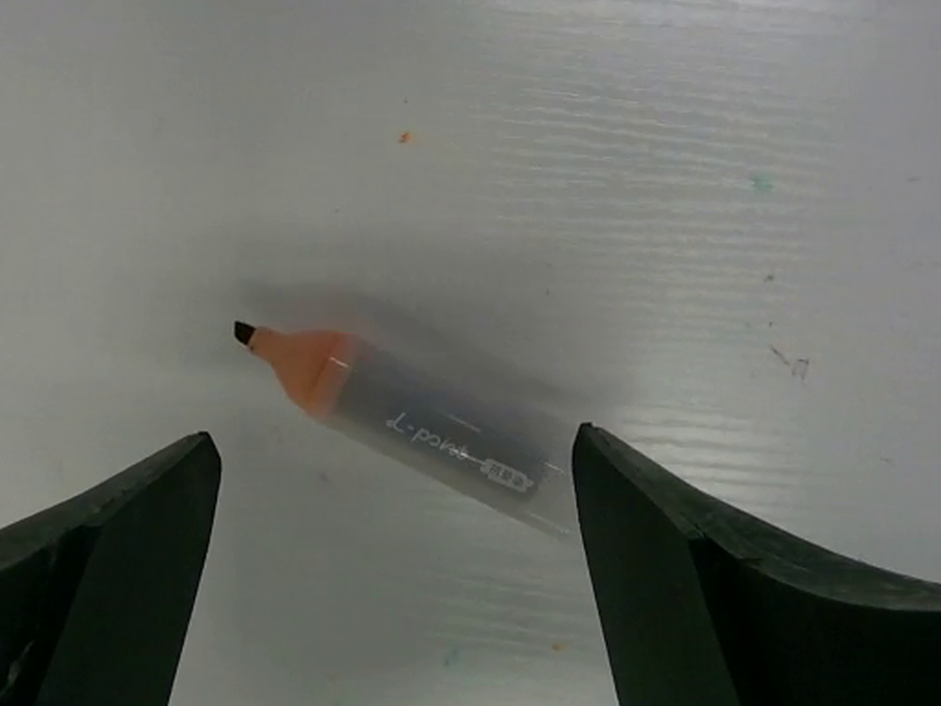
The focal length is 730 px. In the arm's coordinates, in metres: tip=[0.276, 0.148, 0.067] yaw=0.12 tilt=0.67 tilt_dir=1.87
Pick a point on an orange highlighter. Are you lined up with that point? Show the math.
Orange highlighter: at (339, 378)
Spot straight below the gripper: (422, 390)
Gap right in the image ≈ -0.020 m
Gap up in the image ≈ 0.005 m
Image right, in the arm's axes = (cos(yaw), sin(yaw)) = (cos(0.12), sin(0.12)) = (0.993, 0.120)
Image up, in the arm's axes = (-sin(yaw), cos(yaw)) = (-0.120, 0.993)
Move = gap right × image right + gap up × image up = -0.020 × (0.993, 0.120) + 0.005 × (-0.120, 0.993) = (-0.020, 0.003) m
Goal = tip + move = (0.276, 0.148) + (-0.020, 0.003) = (0.256, 0.151) m
Distance to move = √((-0.020)² + 0.003²) = 0.02022 m
Lined up (within 0.02 m)? 0.02022 ≥ 0.02, so no
